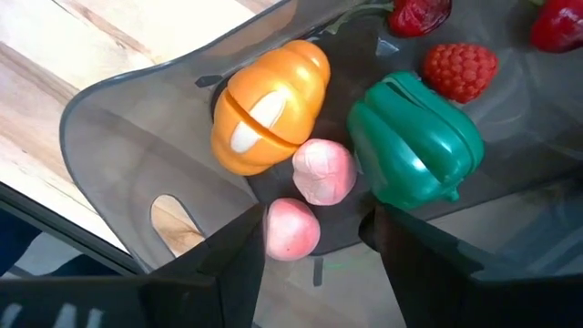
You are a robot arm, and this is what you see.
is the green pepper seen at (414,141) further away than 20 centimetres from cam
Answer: Nope.
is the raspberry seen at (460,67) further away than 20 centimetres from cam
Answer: Nope.
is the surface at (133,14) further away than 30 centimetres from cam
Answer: Nope.
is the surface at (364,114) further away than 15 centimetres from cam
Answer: Nope.
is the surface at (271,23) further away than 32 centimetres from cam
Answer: Nope.
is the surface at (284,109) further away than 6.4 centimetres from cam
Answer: Yep.
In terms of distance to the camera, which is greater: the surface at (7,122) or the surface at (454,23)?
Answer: Looks like the surface at (7,122).
